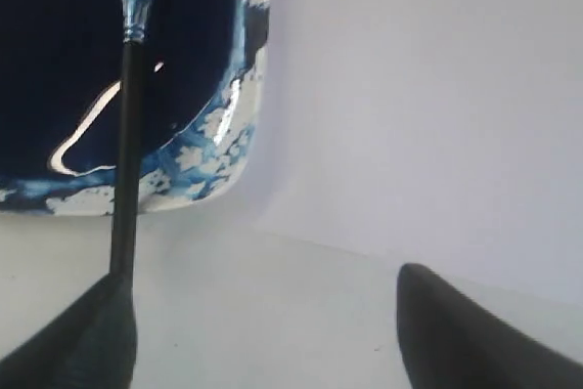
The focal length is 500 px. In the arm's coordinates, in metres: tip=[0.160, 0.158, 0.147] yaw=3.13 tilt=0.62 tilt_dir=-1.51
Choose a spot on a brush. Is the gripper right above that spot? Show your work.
Brush: pixel (125, 123)
Spot straight below the gripper: (265, 311)
Offset right in the image ≈ -0.077 m
Offset up in the image ≈ 0.097 m
Image right, in the arm's axes = (cos(yaw), sin(yaw)) = (cos(3.13), sin(3.13)) = (-1.000, 0.012)
Image up, in the arm's axes = (-sin(yaw), cos(yaw)) = (-0.012, -1.000)
Move = offset right × image right + offset up × image up = -0.077 × (-1.000, 0.012) + 0.097 × (-0.012, -1.000) = (0.076, -0.098) m
Goal = tip + move = (0.160, 0.158) + (0.076, -0.098) = (0.236, 0.060) m
Length of the move = √(0.076² + (-0.098)²) = 0.124 m
Lined up (within 0.02 m)? 0.124 ≥ 0.02, so no
